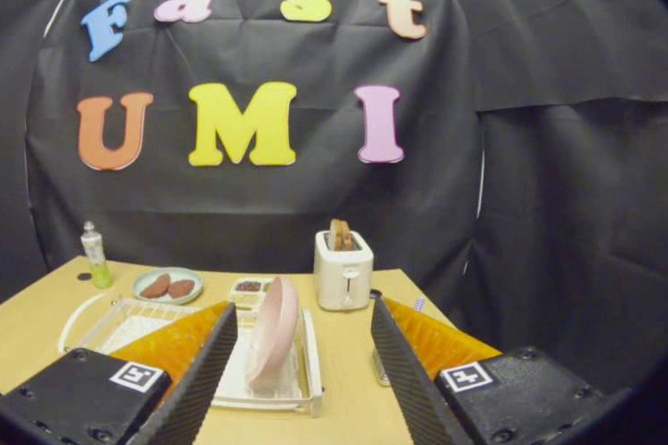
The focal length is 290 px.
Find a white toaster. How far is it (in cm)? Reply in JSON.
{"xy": [342, 270], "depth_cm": 62.9}
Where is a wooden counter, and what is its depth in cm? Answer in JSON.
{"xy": [345, 399], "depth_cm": 34.1}
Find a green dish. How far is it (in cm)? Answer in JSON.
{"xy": [167, 285], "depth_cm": 69.1}
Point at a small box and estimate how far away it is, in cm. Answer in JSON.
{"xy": [249, 292], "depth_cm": 71.3}
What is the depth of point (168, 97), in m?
0.836
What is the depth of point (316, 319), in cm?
61.8
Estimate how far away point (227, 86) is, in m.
0.862
